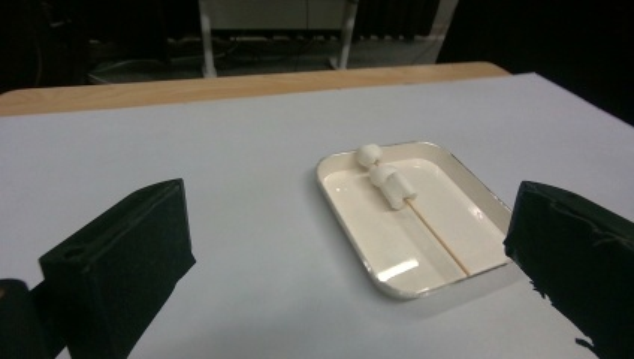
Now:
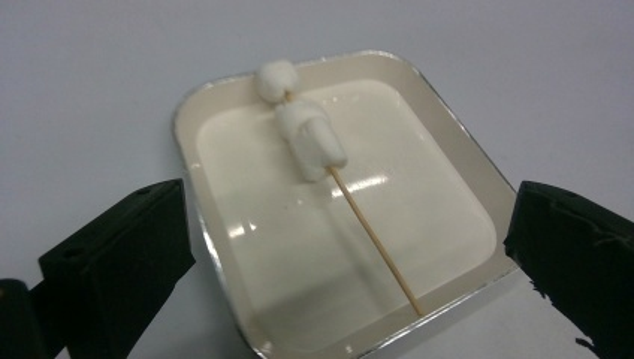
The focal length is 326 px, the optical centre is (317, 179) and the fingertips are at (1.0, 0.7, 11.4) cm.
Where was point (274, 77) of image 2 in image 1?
[370, 151]
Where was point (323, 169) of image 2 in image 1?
[403, 201]
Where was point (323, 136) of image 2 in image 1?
[403, 181]
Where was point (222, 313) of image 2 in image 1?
[354, 274]
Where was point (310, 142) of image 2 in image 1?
[395, 184]
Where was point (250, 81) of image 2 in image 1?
[353, 155]
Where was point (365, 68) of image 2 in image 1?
[417, 151]
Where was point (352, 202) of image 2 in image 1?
[419, 221]
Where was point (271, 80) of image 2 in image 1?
[368, 153]
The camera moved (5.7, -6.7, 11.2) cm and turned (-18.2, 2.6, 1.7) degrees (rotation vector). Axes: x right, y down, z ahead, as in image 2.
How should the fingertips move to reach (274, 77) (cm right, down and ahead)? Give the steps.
In image 1: (370, 151)
Lens distortion: small
With the camera's turn undone = (370, 151) rotated by (18.2, -2.6, -1.7) degrees = (356, 39)
Shift in x = 356 - 274 = 82 px
Pixels from centre = 356 - 317 = 39 px
Depth = (focal length * move right - pixels from centre * move ahead) / shift = (326 * 5.7 - 39 * 11.2) / 82 = (1858.2 - 436.8) / 82 = 1421.4 / 82 = 17.3 cm
Right of the camera = (x - centre x) * depth / focal length = (274 - 317) * 17.3 / 326 = -2.3 cm
Down from the camera = (y - centre y) * depth / focal length = (77 - 179) * 17.3 / 326 = -5.4 cm
Offset = (right, down, depth) - fingertips = (-2.3, -5.4, 17.3) - (1.0, 0.7, 11.4) = (-3.3, -6.1, 5.9) cm
Would closing now pinch that exact spot? no
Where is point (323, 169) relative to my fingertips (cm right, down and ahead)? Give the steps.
In image 1: (403, 201)
Lens distortion: small
With the camera's turn undone = (403, 201) rotated by (18.2, -2.6, -1.7) degrees = (389, 94)
Shift in y = 94 - 169 = -75 px
Pixels from centre = 94 - 179 = -85 px
Depth = (focal length * move down - pixels from centre * move ahead) / shift = (326 * (-6.7) - (-85) * 11.2) / (-75) = (-2184.2 - (-952)) / (-75) = -1232.2 / (-75) = 16.4 cm
Right of the camera = (x - centre x) * depth / focal length = (323 - 317) * 16.4 / 326 = 0.3 cm
Down from the camera = (y - centre y) * depth / focal length = (169 - 179) * 16.4 / 326 = -0.5 cm
Offset = (right, down, depth) - fingertips = (0.3, -0.5, 16.4) - (1.0, 0.7, 11.4) = (-0.7, -1.2, 5.0) cm
Would closing now pinch that exact spot? no
